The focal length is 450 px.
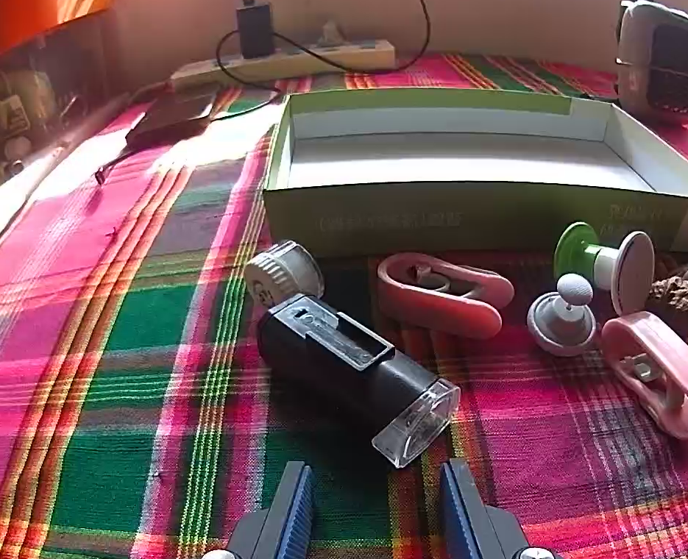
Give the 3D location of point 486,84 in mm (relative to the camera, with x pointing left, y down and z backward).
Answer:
(-145, -212, -435)

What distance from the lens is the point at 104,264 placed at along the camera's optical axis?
220 mm

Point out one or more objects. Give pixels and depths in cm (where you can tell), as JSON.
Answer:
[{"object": "small grey stopper", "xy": [560, 315], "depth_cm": 14.2}, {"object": "open green-and-white box", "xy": [478, 205], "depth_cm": 18.6}, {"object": "clear cap", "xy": [421, 424]}, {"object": "pink clip", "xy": [441, 293], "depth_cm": 15.4}, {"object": "green-and-white spool", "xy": [604, 260], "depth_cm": 14.8}, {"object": "white ribbed knob", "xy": [280, 273], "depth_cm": 15.8}]

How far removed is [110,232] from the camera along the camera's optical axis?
0.245 m

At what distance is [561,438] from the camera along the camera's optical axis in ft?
0.409

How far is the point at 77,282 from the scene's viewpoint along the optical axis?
0.210 m

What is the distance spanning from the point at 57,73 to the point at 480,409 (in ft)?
1.922

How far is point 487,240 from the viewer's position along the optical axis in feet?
0.649

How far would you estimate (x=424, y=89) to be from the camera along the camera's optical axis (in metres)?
0.291

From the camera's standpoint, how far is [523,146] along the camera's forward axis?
293 millimetres

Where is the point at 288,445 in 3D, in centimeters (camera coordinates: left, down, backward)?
(1.8, 5.0, -13.2)

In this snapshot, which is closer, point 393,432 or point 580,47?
point 393,432

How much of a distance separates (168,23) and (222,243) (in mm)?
508

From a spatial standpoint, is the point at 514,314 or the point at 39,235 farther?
the point at 39,235

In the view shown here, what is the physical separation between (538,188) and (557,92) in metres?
0.343

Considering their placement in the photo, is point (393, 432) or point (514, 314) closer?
point (393, 432)

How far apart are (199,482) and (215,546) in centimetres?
2.3

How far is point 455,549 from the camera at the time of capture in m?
0.087
